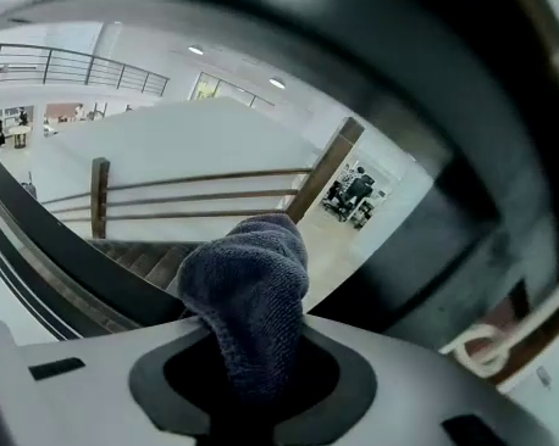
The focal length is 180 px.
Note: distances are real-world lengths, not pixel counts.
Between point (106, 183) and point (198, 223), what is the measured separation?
1.221 m

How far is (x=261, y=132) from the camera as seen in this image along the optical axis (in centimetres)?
136.5

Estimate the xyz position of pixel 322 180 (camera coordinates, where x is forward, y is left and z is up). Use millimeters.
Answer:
(1387, -332, 321)

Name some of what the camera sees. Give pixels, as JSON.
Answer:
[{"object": "dark grey terry cloth", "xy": [243, 289]}]

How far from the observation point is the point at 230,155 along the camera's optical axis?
1438 mm

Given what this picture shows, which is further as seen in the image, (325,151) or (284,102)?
(284,102)

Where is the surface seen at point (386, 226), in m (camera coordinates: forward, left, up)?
(2.692, -1.658, -0.043)

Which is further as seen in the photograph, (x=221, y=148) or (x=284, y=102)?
(x=284, y=102)

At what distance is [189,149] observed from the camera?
141.9cm

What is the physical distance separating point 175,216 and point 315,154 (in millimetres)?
1426

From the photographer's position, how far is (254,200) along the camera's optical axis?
1.578 m

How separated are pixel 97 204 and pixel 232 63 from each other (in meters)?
5.387

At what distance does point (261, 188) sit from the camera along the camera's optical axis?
5.023ft

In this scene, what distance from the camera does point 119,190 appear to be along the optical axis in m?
1.573

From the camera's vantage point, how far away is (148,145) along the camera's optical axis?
54.95 inches

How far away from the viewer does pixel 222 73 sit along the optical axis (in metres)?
5.157

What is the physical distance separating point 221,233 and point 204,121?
102.4 cm

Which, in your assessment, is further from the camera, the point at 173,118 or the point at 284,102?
the point at 284,102
